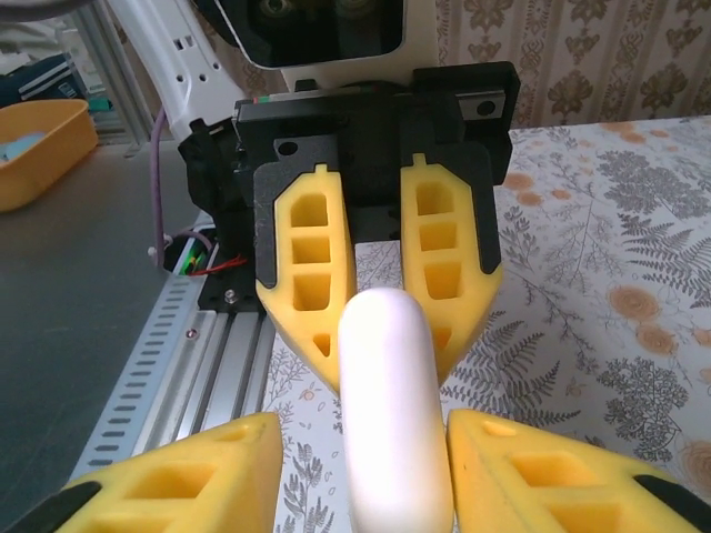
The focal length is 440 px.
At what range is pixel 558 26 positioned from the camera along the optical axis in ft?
2.027

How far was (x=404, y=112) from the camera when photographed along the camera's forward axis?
137 millimetres

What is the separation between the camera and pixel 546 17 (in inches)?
24.04

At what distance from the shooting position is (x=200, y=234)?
51.5cm

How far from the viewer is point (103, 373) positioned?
14.81 inches

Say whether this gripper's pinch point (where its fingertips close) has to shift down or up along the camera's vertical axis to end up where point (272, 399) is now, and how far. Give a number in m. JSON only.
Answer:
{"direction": "down", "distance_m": 0.070}

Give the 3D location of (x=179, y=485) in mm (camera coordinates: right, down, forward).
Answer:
(-30, 37, 72)

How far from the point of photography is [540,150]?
591mm

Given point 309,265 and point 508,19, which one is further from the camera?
point 508,19

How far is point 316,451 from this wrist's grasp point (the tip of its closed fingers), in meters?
0.238

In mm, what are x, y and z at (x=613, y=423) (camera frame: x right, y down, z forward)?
(180, 111, 303)

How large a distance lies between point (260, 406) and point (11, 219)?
49.0cm

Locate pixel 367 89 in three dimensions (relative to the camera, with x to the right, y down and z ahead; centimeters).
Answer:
(0.3, -5.8, 14.2)

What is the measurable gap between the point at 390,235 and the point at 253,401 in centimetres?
22.4

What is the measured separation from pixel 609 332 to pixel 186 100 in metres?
0.402

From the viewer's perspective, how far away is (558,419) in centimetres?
30.9

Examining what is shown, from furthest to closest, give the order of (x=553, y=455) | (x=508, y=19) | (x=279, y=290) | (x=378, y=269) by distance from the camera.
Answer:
1. (x=508, y=19)
2. (x=378, y=269)
3. (x=279, y=290)
4. (x=553, y=455)

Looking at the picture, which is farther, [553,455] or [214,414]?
[214,414]

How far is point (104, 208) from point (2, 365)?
25.4cm

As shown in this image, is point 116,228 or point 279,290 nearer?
point 279,290

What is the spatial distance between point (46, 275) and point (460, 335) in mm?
530

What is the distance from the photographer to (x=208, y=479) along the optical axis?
71 millimetres

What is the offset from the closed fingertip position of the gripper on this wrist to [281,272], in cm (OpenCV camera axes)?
(-2.2, -3.4, 2.7)

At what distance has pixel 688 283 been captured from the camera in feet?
1.287

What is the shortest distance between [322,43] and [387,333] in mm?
85

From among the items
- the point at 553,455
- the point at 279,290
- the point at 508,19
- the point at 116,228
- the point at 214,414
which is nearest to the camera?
the point at 553,455

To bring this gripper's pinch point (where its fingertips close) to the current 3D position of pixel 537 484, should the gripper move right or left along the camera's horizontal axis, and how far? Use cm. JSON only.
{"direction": "right", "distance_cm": 2.9}
